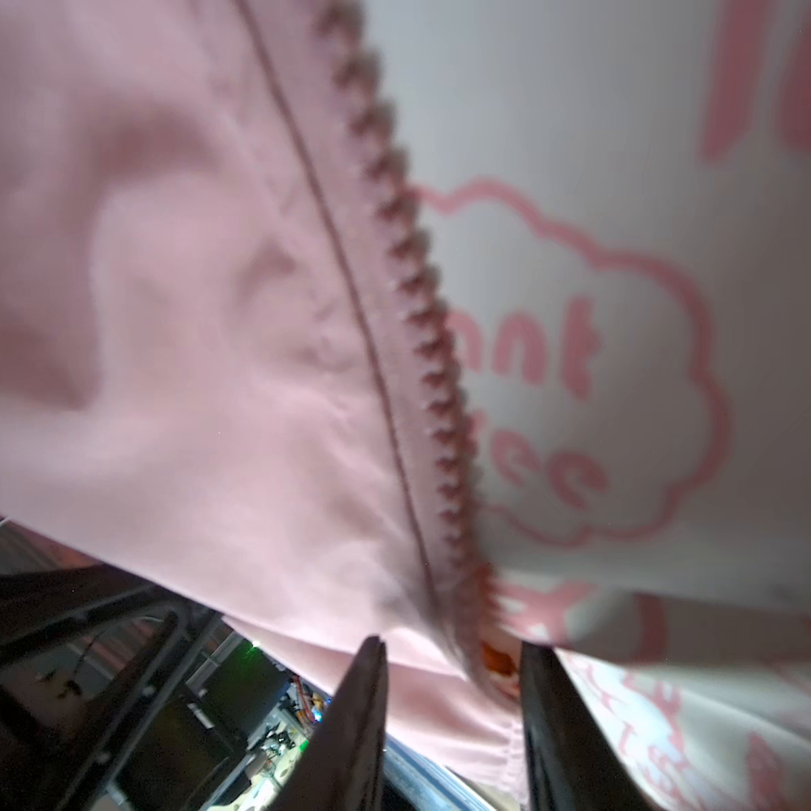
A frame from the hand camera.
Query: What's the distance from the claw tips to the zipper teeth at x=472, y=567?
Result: 2.4 cm in a straight line.
